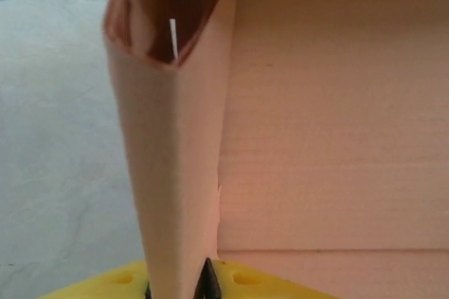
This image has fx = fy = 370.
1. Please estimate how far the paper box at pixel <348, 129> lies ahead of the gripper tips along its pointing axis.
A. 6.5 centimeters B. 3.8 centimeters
B
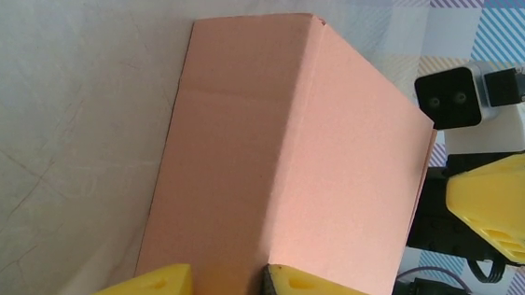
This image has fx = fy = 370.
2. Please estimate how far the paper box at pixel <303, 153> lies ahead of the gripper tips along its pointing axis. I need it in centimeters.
1.7 centimeters
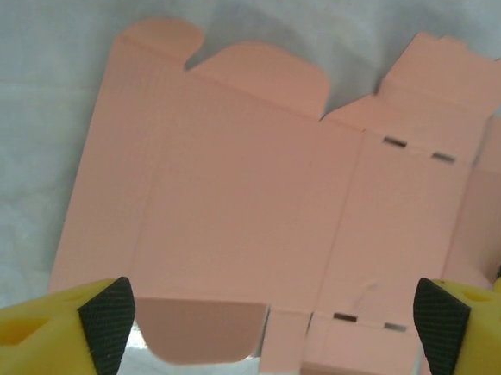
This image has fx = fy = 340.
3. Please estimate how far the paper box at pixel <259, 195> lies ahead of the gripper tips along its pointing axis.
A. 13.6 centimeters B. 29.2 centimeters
A
